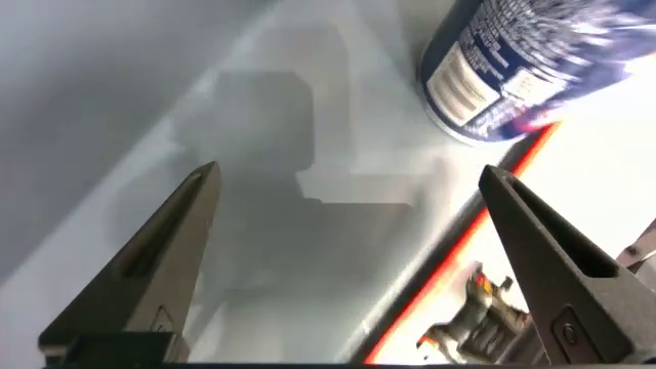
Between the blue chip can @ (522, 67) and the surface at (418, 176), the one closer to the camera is the blue chip can @ (522, 67).
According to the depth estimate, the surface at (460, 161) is 16.6 centimeters from the camera.
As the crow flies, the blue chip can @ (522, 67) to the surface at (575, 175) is 9.8 centimeters.
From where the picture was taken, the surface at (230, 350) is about 15.4 centimeters away.
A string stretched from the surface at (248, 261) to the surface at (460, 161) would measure 11.4 centimeters.
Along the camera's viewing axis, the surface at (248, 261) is 16.0 centimeters out.
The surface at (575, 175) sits 16.7 centimeters from the camera.
